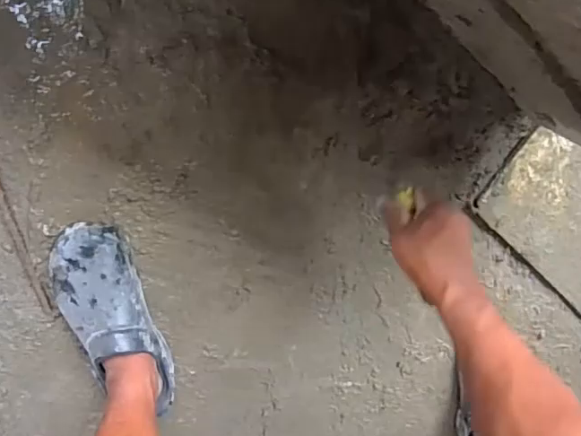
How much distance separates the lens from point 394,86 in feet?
2.08

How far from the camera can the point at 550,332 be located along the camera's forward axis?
0.94m

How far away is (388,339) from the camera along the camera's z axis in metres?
0.85

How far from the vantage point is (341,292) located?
782 mm

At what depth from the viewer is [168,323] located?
73.7cm

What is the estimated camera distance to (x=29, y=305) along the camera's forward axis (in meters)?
0.68

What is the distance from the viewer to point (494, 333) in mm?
426

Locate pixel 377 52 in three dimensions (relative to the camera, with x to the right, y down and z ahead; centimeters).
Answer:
(10.0, -18.9, 60.8)

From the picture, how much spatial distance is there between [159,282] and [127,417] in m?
0.19

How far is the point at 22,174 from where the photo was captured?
0.60m

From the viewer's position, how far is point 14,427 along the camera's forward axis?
77.8 centimetres

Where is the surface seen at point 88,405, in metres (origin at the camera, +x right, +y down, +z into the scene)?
(-0.311, 0.292, 0.782)

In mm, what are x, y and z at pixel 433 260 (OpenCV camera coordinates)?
(129, 38, 487)
